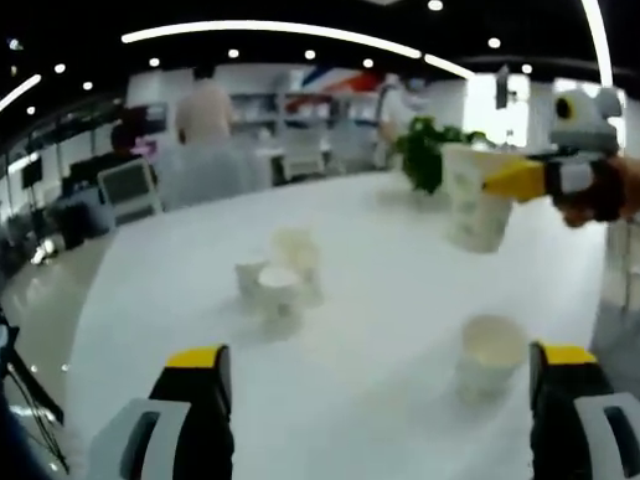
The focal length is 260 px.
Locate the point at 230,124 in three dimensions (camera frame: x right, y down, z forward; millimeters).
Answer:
(-872, -1034, 2183)

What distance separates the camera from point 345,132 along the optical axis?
15.801 feet

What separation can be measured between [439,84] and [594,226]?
264.28 inches

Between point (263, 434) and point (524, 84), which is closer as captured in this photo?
point (263, 434)

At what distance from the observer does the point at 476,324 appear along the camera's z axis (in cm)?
21.4

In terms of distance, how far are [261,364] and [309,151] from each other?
2.923m

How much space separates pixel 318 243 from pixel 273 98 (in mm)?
5124

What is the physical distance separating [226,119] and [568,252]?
2496 millimetres

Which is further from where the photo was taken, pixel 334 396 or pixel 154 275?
pixel 154 275

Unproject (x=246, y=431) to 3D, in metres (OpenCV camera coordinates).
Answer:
(-0.089, 0.196, 0.217)

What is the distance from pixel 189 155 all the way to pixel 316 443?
3.631 feet

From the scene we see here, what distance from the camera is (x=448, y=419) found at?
7.96 inches

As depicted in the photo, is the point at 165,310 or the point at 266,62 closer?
the point at 165,310

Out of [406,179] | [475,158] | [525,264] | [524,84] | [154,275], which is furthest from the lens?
[524,84]

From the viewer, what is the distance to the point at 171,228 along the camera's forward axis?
31.17 inches

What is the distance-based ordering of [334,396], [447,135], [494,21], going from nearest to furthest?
[334,396] < [447,135] < [494,21]

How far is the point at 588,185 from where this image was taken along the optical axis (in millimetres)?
119

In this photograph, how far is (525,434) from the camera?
151mm

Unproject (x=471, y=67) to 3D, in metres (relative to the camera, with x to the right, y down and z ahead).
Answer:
(3.361, -4.137, 4.494)

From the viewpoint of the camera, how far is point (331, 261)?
0.539m

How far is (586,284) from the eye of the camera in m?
0.333

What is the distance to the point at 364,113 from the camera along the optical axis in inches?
221.16

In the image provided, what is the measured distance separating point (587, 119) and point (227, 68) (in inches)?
217.65
